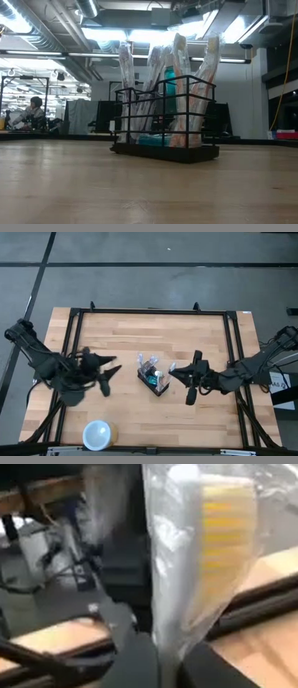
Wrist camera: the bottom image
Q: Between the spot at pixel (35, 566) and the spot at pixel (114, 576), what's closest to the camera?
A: spot at pixel (114, 576)
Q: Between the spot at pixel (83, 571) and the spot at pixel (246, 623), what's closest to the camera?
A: spot at pixel (246, 623)
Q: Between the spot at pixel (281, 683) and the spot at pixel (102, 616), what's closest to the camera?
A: spot at pixel (281, 683)
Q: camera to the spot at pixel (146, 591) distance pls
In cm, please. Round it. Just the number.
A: 65
